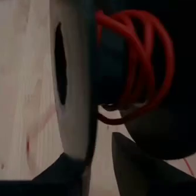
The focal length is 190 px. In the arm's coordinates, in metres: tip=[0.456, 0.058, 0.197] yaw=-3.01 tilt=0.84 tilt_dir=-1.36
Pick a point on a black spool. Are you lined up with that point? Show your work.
Black spool: at (172, 89)
Going straight down, the gripper lands at: (102, 141)
Error right in the image ≈ 0.023 m
Error up in the image ≈ 0.000 m
Image right, in the arm's axes = (cos(yaw), sin(yaw)) = (cos(-3.01), sin(-3.01)) = (-0.991, -0.131)
Image up, in the arm's axes = (-sin(yaw), cos(yaw)) = (0.131, -0.991)
Move = error right × image right + error up × image up = 0.023 × (-0.991, -0.131) + 0.000 × (0.131, -0.991) = (-0.023, -0.003) m
Target = tip + move = (0.456, 0.058) + (-0.023, -0.003) = (0.433, 0.055) m
Distance to move = √((-0.023)² + (-0.003)²) = 0.023 m
Lined up (within 0.02 m)? 0.023 ≥ 0.02, so no
